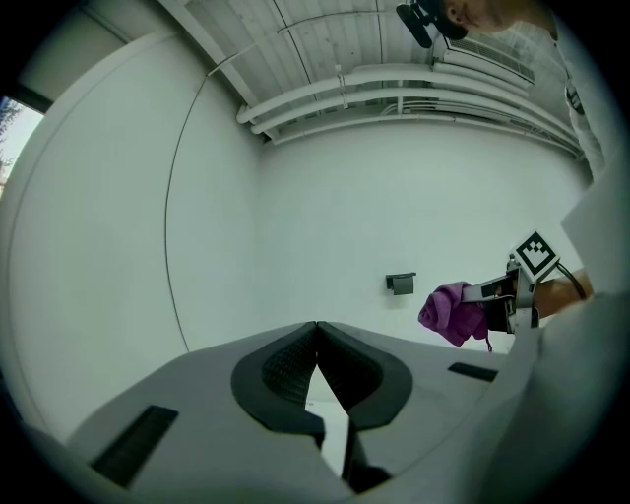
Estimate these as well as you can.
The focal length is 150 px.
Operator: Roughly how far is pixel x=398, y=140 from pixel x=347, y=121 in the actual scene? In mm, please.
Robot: The distance from pixel x=398, y=140 to pixel x=347, y=121 is 520mm.
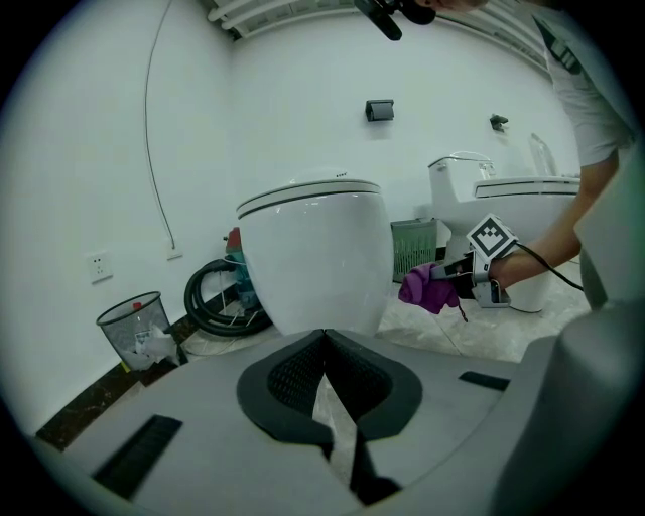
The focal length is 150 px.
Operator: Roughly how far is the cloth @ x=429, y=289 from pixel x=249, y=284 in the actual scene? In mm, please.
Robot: The distance from the cloth @ x=429, y=289 to pixel x=249, y=284 is 731mm.
